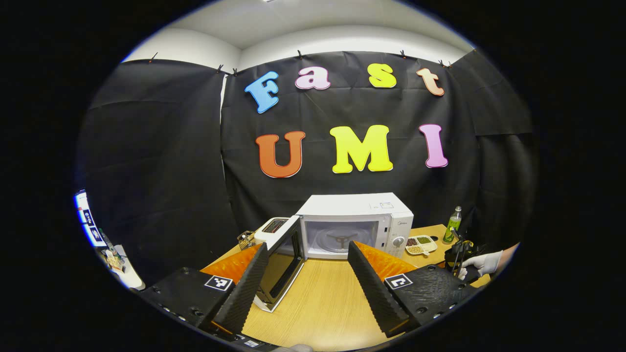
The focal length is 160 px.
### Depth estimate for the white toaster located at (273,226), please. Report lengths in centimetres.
About 57.6 centimetres.

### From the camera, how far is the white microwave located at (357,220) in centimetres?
About 46.0 centimetres.

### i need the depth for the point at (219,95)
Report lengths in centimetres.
About 79.7 centimetres.

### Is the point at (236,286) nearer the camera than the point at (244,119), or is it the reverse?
The point at (236,286).

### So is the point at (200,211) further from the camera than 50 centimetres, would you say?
Yes.

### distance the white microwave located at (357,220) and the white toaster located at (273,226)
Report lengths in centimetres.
About 32.3 centimetres.

